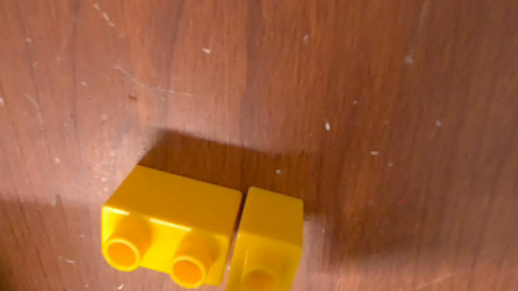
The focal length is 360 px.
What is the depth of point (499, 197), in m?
0.093
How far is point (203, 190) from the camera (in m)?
0.094
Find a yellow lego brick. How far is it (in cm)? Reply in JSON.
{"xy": [166, 216], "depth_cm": 8.3}
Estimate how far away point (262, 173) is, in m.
0.097
